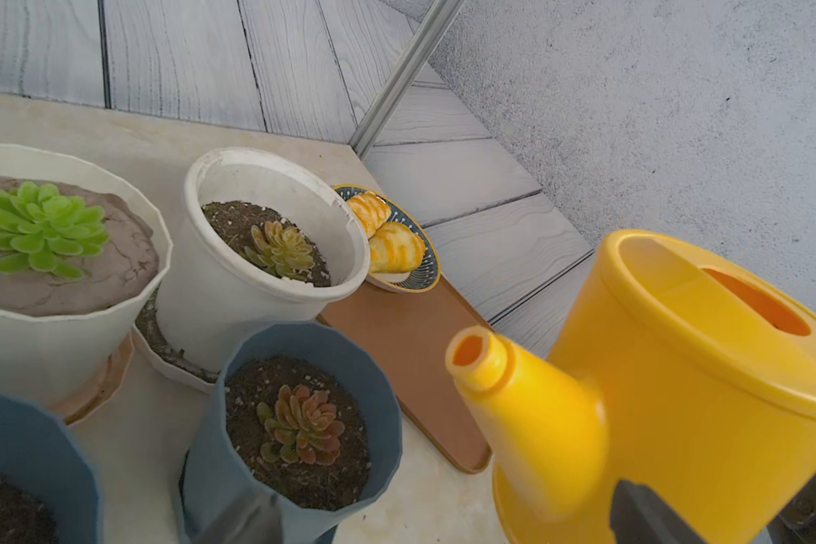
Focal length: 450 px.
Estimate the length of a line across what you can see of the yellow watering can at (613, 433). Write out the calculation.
Real span ≈ 14.2 cm
Opposite edges: (498, 510), (805, 308)
Span in the image = √((805 − 498)² + (510 − 308)²) = 367 px
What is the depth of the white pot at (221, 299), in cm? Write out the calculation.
Real span ≈ 14.0 cm
Opposite edges: (196, 161), (284, 320)
Span in the image = √((284 − 196)² + (320 − 161)²) = 182 px
Distance = focal length × real span ÷ span in the image = 450 × 14.0 ÷ 182 = 34.6 cm
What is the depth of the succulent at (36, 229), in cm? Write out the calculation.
Real span ≈ 5.2 cm
Opposite edges: (33, 269), (41, 185)
Span in the image = √((41 − 33)² + (269 − 185)²) = 84 px
Distance = focal length × real span ÷ span in the image = 450 × 5.2 ÷ 84 = 27.9 cm
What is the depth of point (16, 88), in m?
0.48
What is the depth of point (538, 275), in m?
0.77
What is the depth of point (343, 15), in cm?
70.9
